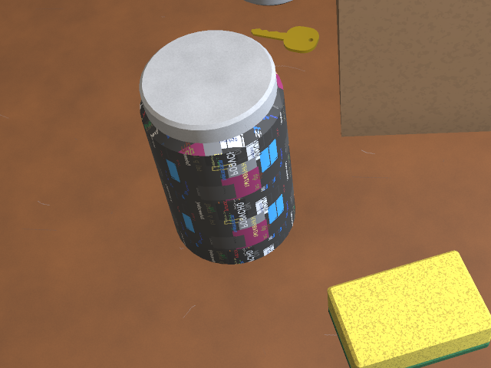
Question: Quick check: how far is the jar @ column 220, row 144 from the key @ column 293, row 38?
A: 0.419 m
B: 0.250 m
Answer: B: 0.250 m

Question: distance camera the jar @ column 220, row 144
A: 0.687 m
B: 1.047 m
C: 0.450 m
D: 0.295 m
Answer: C: 0.450 m

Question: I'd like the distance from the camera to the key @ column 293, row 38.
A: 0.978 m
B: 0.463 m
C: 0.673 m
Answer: C: 0.673 m

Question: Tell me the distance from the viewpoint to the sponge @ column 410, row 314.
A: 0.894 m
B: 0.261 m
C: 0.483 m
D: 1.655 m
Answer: C: 0.483 m

